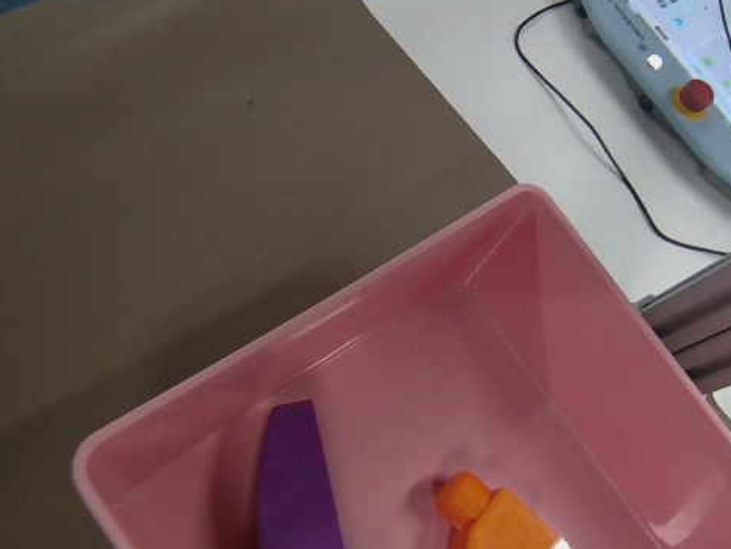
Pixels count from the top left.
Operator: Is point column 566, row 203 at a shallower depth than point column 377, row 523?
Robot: No
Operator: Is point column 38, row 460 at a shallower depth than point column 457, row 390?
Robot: Yes
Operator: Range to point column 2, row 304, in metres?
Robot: About 0.366 m
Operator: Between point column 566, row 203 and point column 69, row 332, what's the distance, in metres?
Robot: About 0.413 m
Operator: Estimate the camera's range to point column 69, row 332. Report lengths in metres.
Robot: About 0.368 m
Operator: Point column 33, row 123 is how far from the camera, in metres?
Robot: About 0.408 m
